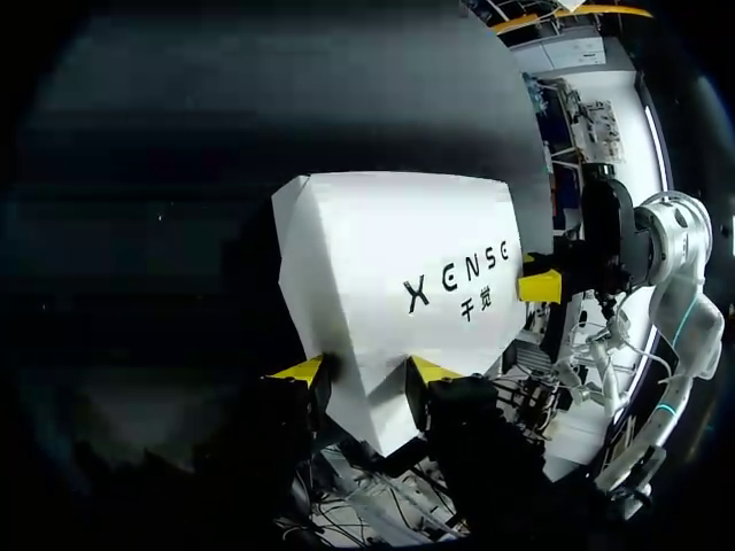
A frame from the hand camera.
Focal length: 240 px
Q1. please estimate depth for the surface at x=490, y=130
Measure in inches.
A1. Roughly 10 in.

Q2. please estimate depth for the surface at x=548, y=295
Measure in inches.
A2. Roughly 6 in.

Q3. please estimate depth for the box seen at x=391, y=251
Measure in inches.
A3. Roughly 4 in.

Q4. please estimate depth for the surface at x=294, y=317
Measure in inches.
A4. Roughly 5 in.

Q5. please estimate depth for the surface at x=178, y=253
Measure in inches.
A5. Roughly 3 in.

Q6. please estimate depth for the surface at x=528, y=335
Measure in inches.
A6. Roughly 47 in.

